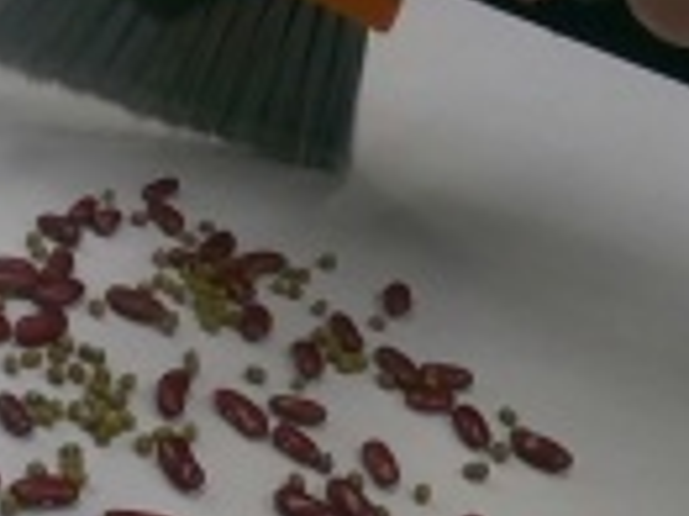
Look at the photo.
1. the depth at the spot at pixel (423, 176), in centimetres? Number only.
43.5
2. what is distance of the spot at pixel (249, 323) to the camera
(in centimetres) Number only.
31.7
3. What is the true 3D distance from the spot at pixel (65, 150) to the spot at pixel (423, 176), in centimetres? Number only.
13.3
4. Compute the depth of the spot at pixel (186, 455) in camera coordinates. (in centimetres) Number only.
26.4
